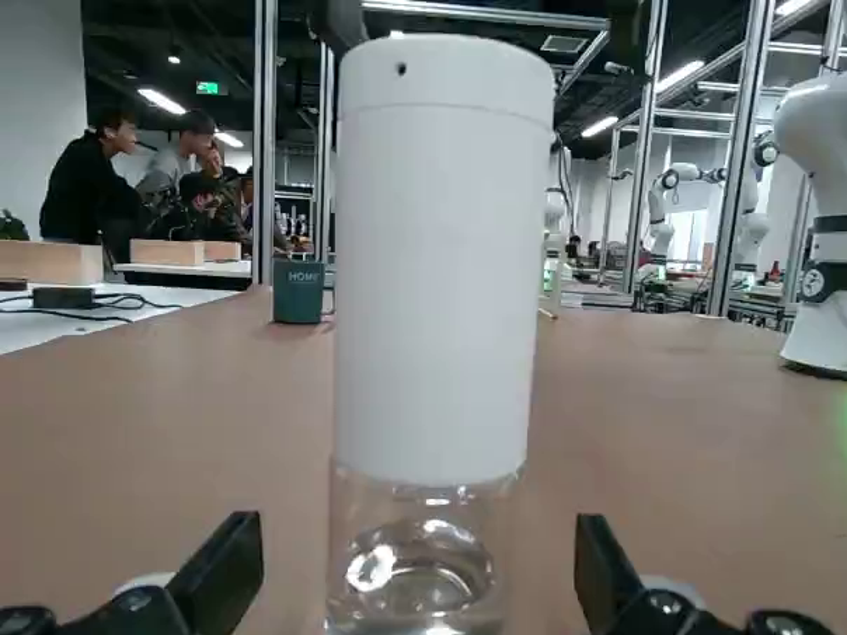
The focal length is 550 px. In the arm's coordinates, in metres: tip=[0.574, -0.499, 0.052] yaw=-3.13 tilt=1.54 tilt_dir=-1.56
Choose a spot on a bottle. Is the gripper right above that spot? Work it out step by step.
Bottle: at (443, 136)
Where the gripper would land: below the picture
Error right in the picture ≈ 0.001 m
Error up in the picture ≈ -0.009 m (measured in the arm's xy plane; from this camera angle, the point appears above the landing spot)
Picture right, in the arm's axes = (cos(yaw), sin(yaw)) = (cos(-3.13), sin(-3.13)) = (-1.000, -0.012)
Picture up, in the arm's axes = (-sin(yaw), cos(yaw)) = (0.012, -1.000)
Move = error right × picture right + error up × picture up = 0.001 × (-1.000, -0.012) + (-0.009) × (0.012, -1.000) = (-0.001, 0.009) m
Target = tip + move = (0.574, -0.499) + (-0.001, 0.009) = (0.573, -0.490) m
Length of the move = √((-0.001)² + 0.009²) = 0.009 m
Lined up (within 0.02 m)? 0.009 < 0.02, so yes
